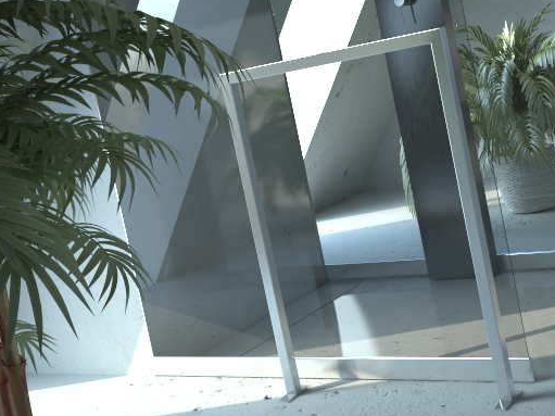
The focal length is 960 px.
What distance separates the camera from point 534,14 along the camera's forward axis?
10.1ft

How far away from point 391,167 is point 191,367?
37.6 inches

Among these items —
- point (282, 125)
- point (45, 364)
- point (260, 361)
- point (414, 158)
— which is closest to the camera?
point (414, 158)

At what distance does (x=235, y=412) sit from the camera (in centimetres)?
254

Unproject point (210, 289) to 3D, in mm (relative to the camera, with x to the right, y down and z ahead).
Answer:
(-194, 234, 2812)

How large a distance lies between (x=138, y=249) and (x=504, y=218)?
1.27 m

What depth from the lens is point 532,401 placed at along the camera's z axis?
2.18 m

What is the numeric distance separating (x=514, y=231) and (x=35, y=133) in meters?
2.26

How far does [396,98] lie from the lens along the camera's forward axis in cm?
232

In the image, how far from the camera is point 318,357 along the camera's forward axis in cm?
264

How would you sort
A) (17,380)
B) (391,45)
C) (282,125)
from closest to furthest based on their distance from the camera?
(17,380), (391,45), (282,125)

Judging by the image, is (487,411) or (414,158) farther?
(414,158)

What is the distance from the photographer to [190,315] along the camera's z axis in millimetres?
2880

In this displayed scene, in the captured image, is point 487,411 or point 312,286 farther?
point 312,286

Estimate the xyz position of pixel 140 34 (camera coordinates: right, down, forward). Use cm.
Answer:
(-19, -25, 135)

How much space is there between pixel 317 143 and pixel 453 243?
44cm

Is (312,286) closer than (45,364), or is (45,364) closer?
(312,286)

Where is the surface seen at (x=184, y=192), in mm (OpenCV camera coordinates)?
(-268, -45, 2784)

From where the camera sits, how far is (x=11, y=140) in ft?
4.45

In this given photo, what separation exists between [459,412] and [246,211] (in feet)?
2.68

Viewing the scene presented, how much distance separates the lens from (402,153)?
2.35m

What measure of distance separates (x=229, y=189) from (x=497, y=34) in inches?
44.6

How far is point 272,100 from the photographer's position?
2.53 meters
